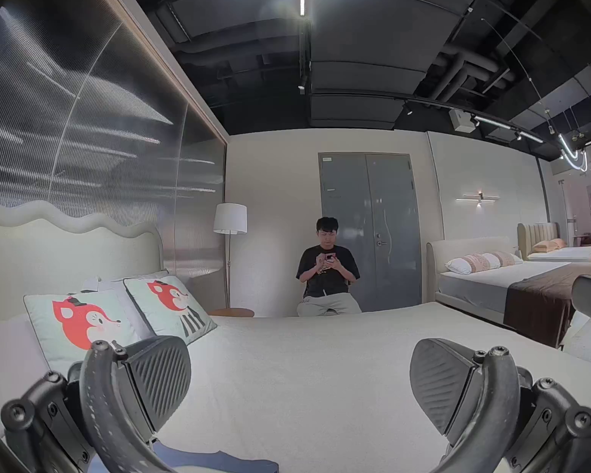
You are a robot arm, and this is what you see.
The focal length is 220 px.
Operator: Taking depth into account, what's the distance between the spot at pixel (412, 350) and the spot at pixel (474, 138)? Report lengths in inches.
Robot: Estimated: 172.6 in.
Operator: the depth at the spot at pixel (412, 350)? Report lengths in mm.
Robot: It's about 696 mm away.
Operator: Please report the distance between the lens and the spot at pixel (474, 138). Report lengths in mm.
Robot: Estimated at 2907 mm.
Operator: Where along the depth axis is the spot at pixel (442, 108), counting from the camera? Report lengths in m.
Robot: Estimated at 2.966 m.
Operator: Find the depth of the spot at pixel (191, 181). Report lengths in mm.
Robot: It's about 2094 mm away.
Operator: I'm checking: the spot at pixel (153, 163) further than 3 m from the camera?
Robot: nope
